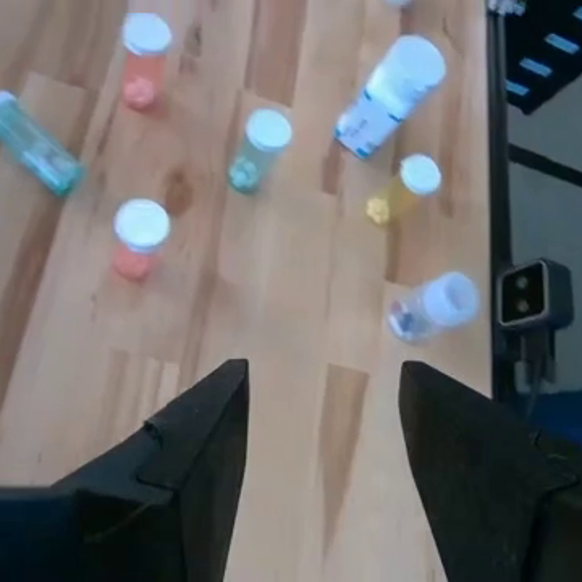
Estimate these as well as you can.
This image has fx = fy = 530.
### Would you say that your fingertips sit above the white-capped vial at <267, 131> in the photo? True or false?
False.

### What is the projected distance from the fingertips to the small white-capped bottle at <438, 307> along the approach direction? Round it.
21 cm more.

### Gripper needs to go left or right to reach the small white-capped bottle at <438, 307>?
Should be right.

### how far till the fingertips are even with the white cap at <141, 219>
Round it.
I'd say 17 cm.

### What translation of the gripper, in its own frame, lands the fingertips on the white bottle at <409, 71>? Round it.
Measured from the fingertips in the gripper's frame, the white bottle at <409, 71> lies 7 cm to the right, 8 cm up and 28 cm forward.

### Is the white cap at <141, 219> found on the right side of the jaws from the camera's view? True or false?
False

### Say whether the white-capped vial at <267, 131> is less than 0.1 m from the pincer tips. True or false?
False

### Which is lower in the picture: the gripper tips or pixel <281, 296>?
The gripper tips are lower in the picture.

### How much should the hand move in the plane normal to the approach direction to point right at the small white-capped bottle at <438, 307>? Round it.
The gripper should go 8 cm to the right and 6 cm down.

